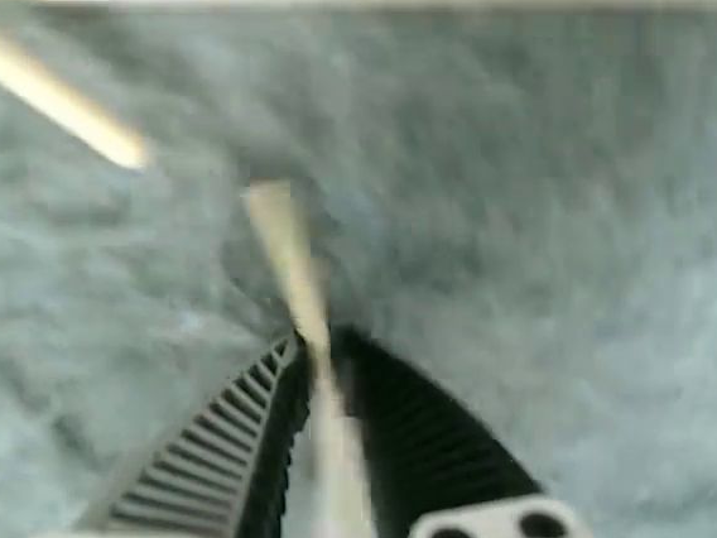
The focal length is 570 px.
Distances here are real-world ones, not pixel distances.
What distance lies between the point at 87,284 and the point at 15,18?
0.146 ft

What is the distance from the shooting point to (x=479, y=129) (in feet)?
0.276

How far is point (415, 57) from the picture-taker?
0.264ft

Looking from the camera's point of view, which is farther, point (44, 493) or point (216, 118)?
point (44, 493)

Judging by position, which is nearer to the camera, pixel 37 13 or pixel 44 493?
pixel 37 13

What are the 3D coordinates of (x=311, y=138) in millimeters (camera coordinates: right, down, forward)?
(-7, -20, 87)

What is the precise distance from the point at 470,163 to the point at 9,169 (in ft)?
0.246

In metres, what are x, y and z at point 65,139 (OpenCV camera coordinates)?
(-0.047, -0.021, 0.092)

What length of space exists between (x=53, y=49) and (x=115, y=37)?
1.0 centimetres

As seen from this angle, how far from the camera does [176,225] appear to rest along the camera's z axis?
9.7 cm

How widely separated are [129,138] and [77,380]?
54mm

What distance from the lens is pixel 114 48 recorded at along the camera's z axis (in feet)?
0.277

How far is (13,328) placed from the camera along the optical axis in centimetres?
11.1

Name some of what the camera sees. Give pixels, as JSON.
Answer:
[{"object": "chopstick", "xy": [288, 253]}]

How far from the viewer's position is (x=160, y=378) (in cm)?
11.3

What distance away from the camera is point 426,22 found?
0.078 meters

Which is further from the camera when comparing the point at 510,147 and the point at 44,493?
the point at 44,493

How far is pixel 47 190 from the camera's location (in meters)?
0.097
